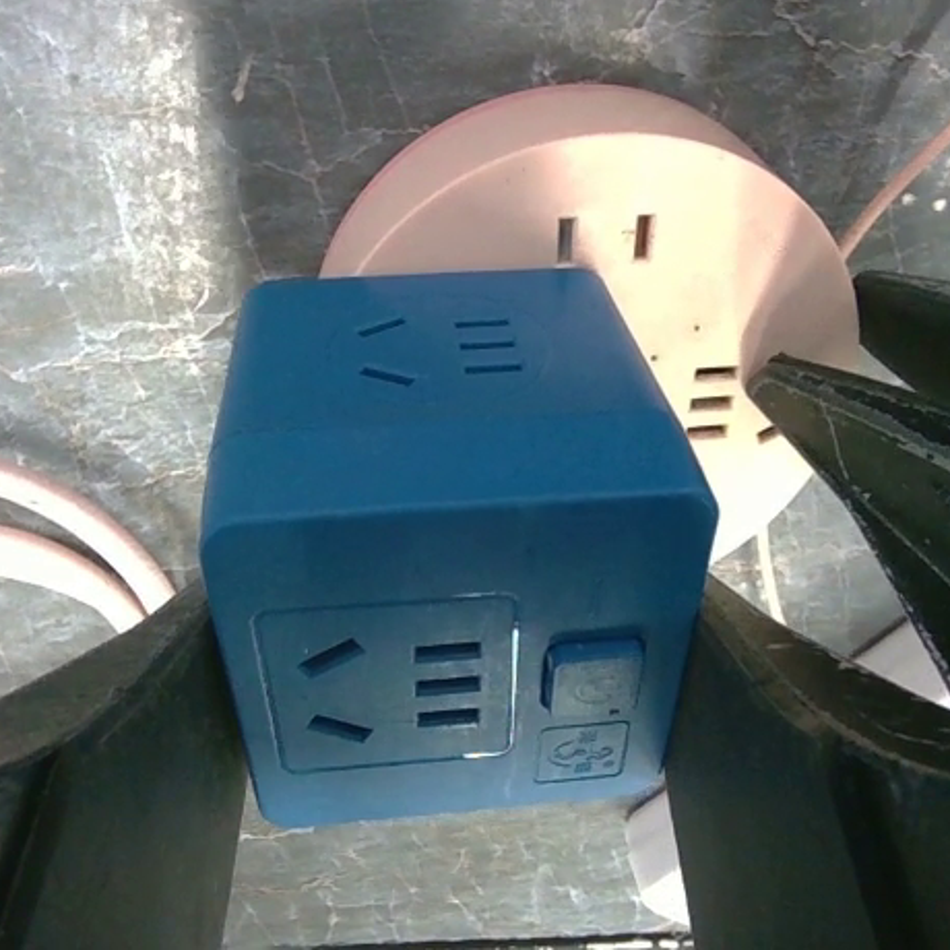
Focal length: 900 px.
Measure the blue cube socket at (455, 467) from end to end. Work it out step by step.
Actual size ≈ 7.7 cm
Edges: (448, 275), (469, 808)
Size in the image = √((469 − 448)² + (808 − 275)²) = 533 px
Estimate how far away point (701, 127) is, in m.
0.148
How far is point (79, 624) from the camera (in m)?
0.218
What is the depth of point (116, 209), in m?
0.160
